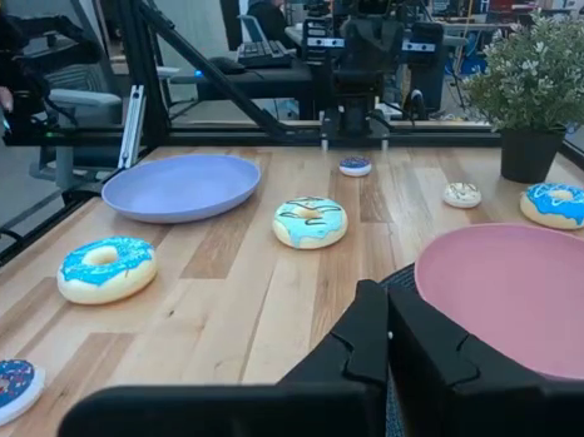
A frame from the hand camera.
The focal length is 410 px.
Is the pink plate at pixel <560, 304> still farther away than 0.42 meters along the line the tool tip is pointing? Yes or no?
no
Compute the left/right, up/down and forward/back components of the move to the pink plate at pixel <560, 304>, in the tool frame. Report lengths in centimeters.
16.6 centimeters right, 12.2 centimeters down, 19.5 centimeters forward
